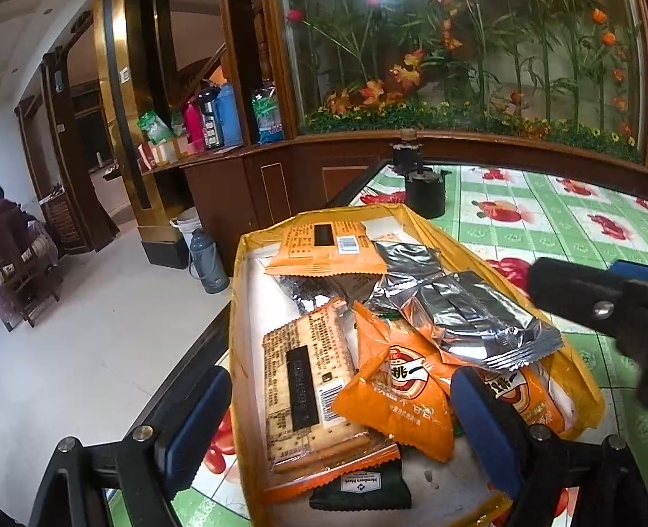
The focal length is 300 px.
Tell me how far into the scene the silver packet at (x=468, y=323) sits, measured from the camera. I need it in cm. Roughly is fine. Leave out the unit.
14
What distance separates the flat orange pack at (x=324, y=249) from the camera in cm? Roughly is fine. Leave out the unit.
22
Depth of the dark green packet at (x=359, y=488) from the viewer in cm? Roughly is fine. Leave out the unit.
12
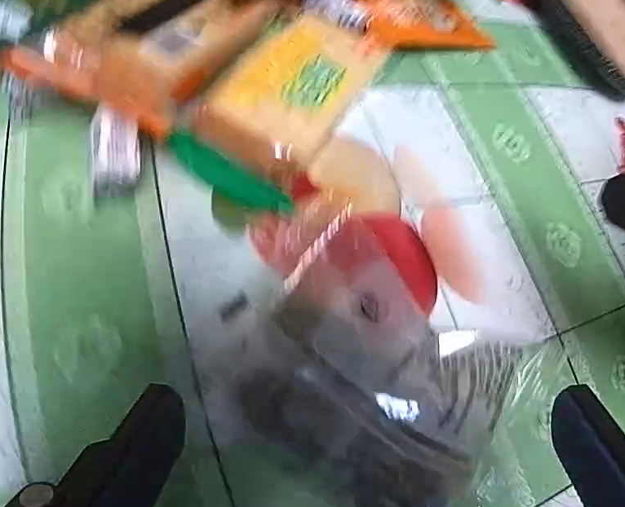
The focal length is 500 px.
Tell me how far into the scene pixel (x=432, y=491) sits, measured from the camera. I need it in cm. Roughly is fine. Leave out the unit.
15
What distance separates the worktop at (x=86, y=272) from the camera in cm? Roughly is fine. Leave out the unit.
16
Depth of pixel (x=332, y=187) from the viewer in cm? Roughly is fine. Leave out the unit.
20
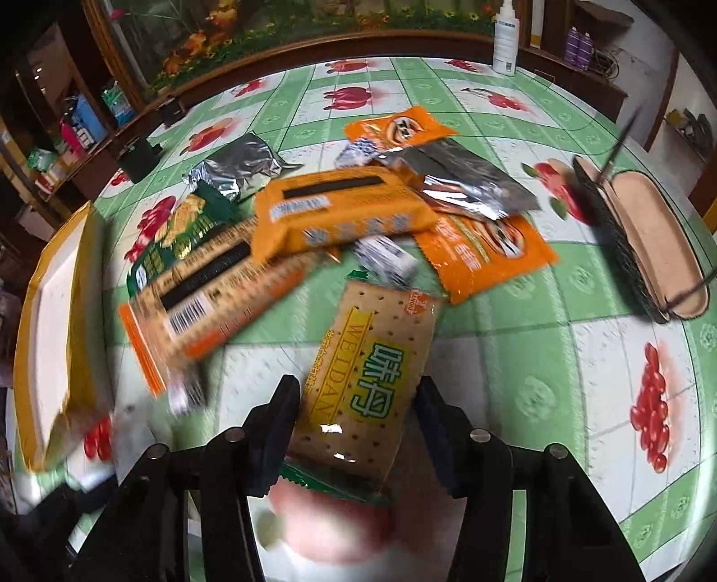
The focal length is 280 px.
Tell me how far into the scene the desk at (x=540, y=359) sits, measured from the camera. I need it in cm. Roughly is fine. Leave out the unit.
12
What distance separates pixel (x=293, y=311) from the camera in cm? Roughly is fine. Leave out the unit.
15
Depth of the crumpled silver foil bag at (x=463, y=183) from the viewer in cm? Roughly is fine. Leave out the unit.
14
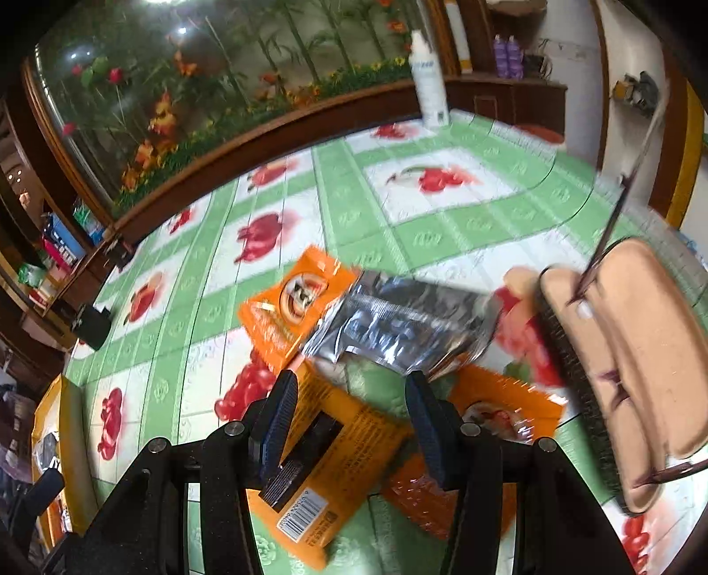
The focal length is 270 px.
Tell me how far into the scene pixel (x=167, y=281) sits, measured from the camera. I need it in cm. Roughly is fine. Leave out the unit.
31
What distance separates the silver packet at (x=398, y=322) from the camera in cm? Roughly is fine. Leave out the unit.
15
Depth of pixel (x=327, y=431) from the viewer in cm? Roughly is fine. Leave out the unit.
12
